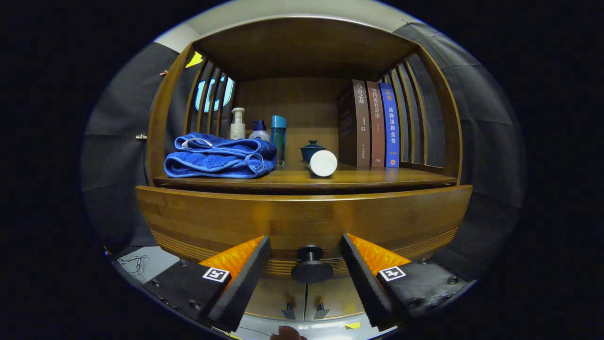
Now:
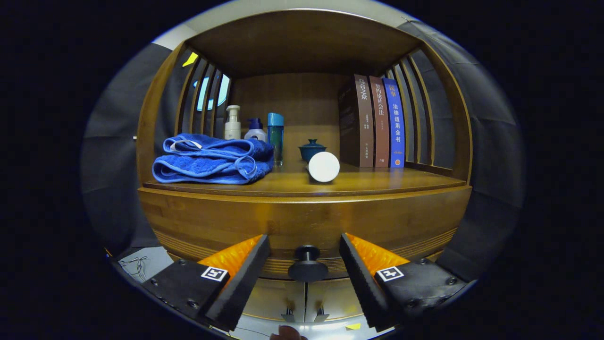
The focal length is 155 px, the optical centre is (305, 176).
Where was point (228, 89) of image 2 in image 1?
[233, 92]
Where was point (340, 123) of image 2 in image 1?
[339, 126]
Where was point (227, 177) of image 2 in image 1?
[236, 172]
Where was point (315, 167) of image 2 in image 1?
[315, 164]
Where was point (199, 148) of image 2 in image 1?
[209, 146]
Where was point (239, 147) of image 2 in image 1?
[247, 145]
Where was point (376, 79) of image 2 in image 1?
[373, 84]
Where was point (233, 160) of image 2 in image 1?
[242, 157]
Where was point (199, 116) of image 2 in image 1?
[206, 117]
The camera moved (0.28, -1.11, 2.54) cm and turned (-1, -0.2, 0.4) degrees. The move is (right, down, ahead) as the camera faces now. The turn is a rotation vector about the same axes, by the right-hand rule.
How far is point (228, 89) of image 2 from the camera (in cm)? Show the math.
Same point in image 1: (233, 92)
Lens distortion: too large to triangulate
Estimated depth: about 41.1 cm
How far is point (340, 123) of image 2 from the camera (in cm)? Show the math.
Same point in image 1: (339, 126)
Lens distortion: too large to triangulate
Estimated depth: about 45.0 cm
